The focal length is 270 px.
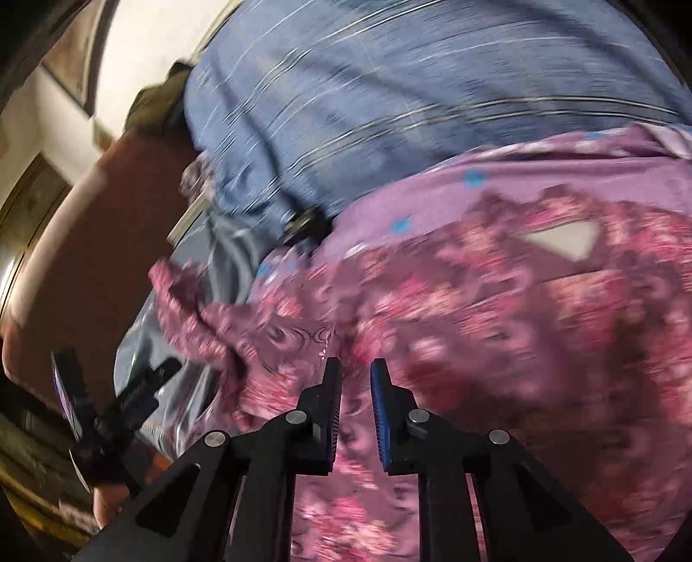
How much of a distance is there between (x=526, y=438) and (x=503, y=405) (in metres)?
0.024

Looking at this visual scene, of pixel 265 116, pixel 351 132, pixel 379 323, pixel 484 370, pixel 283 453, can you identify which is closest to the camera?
pixel 283 453

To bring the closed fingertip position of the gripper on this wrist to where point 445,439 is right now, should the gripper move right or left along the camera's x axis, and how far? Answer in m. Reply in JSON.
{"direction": "right", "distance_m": 0.026}

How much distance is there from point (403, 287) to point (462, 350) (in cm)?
7.7

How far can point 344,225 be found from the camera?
1.180 ft

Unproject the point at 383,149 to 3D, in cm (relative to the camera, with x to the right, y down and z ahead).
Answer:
(4.0, -18.3, 29.6)

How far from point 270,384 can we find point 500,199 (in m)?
0.264

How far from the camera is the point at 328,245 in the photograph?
0.347 meters

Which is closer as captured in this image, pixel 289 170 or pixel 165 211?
pixel 289 170

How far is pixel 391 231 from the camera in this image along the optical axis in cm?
27.2

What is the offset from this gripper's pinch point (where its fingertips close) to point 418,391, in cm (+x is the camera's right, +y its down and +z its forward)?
(4.1, 2.3, 2.7)

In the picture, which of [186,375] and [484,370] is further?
[186,375]

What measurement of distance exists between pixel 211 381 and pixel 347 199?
0.328 meters

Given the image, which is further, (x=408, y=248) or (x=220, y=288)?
(x=220, y=288)

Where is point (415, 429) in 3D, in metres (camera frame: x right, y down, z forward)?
(0.020, 0.040, 0.071)

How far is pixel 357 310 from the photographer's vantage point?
0.766 feet

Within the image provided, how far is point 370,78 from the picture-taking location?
24.0cm

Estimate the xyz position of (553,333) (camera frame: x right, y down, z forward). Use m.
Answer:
(0.116, 0.022, 0.119)

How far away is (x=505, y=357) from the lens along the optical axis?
13.3 centimetres

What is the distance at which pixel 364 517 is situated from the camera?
0.121m

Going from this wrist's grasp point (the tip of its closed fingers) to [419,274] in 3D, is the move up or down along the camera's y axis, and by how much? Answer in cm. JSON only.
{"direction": "up", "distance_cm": 5.4}

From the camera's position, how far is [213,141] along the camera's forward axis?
0.425 meters

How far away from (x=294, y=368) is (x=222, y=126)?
0.463m

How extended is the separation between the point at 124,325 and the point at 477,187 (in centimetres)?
72.9

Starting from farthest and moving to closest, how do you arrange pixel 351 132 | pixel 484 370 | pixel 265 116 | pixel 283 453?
pixel 265 116 > pixel 351 132 > pixel 484 370 > pixel 283 453

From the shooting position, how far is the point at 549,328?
12.3 centimetres

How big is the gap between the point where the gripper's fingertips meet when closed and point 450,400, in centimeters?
6.4
